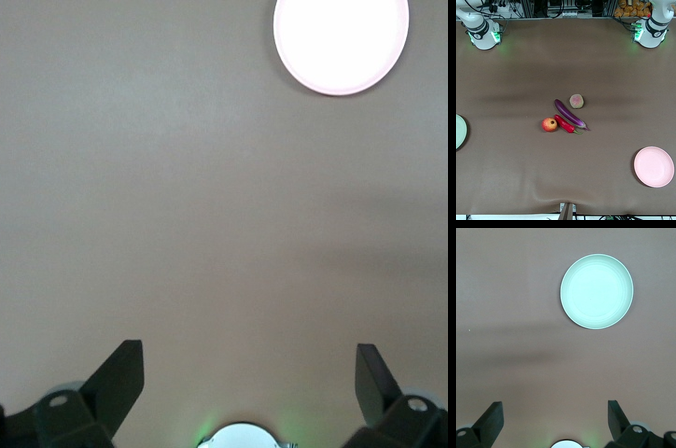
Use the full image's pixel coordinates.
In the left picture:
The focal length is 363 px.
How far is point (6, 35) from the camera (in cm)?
57.1
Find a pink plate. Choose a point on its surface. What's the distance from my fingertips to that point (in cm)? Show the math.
Where the fingertips would meet: at (250, 364), depth ≈ 16.4 cm
Pink plate: at (342, 42), depth ≈ 54.7 cm
Ahead = object depth − fingertip depth = 54.7 − 16.4 = 38.3 cm
Right of the fingertips ≈ 11.6 cm
Down from the fingertips ≈ -34.4 cm
Total distance = √(ahead² + right² + down²) = √(38.3² + 11.6² + (-34.4)²) = 52.8 cm
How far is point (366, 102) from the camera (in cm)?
57.6
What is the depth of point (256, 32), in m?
0.558
